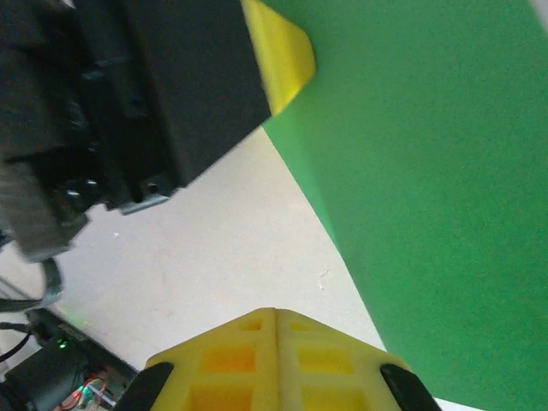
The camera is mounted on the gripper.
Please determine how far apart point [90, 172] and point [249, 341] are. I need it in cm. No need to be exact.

7 cm

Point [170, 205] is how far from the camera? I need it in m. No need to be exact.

0.21 m

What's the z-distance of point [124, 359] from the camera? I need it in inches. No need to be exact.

14 in

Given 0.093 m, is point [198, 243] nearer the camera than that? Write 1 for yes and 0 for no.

0

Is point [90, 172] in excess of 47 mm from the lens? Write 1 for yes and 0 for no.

1

